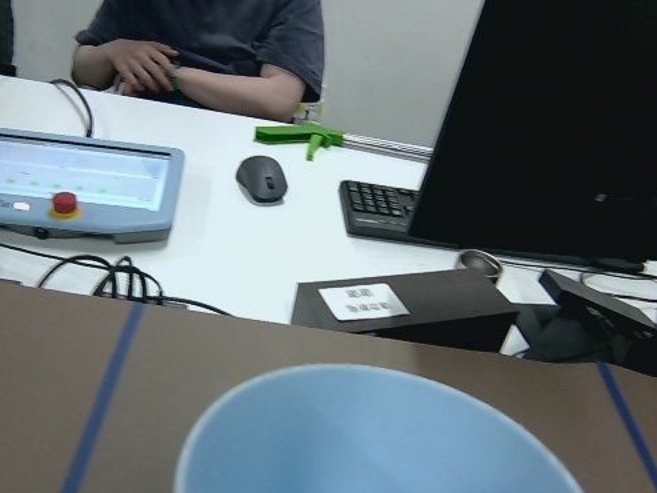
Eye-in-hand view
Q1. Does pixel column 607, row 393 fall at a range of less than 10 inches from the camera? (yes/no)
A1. no

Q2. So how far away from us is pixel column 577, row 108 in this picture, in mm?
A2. 549

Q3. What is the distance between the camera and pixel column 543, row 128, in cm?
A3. 55.6

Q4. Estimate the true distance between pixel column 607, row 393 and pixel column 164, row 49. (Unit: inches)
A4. 42.9

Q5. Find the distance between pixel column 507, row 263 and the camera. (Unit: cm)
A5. 88.1

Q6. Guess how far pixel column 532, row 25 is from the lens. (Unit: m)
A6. 0.496

